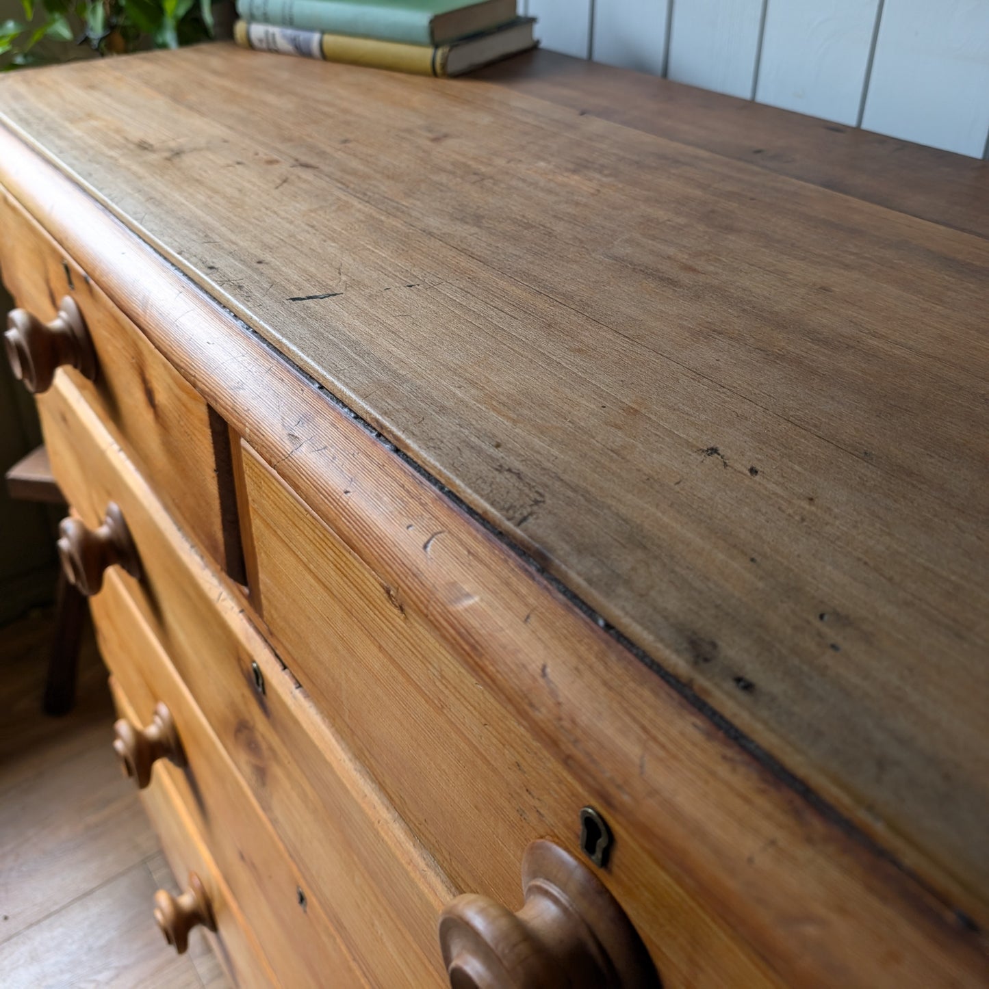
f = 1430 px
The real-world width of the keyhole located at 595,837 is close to 1.3 cm.
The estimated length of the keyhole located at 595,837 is 2.7 cm.
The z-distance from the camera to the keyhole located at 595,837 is 61.7 cm.
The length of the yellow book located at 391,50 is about 22.0 cm.
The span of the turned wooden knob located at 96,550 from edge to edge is 4.9 cm.
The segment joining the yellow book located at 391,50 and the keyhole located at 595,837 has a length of 65.0 cm.
